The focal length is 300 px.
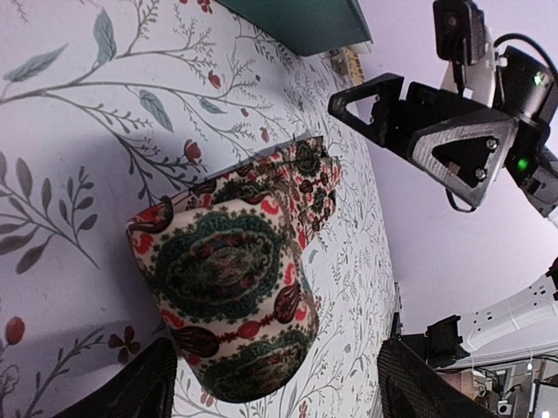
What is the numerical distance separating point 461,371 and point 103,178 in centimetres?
94.8

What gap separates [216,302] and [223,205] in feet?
0.089

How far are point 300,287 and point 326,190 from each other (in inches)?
6.80

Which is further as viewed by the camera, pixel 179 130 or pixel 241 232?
pixel 179 130

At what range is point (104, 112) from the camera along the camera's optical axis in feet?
0.304

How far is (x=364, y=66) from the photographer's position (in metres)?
0.626

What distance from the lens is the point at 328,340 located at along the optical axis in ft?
0.777

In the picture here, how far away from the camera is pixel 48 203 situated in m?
0.071

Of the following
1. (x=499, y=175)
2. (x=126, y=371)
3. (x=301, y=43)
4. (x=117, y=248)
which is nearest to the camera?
(x=126, y=371)

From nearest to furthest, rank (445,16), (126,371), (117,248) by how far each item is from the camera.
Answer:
(126,371), (117,248), (445,16)

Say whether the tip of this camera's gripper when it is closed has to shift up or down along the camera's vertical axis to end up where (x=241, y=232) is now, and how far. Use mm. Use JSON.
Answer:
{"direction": "up", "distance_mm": 44}

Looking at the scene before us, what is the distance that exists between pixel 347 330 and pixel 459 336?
0.300 m

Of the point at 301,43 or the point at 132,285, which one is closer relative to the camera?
the point at 132,285

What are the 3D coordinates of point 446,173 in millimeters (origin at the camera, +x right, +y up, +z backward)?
(100, 18, -155)

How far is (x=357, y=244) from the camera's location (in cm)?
37.9

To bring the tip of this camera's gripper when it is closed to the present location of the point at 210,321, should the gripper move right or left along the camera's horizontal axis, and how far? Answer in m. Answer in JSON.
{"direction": "left", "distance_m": 0.019}

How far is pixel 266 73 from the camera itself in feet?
0.730

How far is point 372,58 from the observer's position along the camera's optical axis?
24.20 inches

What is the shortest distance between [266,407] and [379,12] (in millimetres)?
766

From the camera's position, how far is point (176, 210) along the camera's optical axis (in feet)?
0.260

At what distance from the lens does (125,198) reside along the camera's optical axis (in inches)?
3.83

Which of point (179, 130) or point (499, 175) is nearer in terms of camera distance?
point (179, 130)

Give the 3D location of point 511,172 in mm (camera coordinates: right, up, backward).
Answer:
(237, 32, -235)

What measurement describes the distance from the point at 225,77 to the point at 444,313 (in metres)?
0.785

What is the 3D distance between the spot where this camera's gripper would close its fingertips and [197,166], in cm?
8.9

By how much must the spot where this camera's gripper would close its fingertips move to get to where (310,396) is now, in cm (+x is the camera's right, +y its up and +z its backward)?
(2.5, -9.2, -9.7)

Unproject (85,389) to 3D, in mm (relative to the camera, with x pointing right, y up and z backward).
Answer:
(-59, -57, -66)
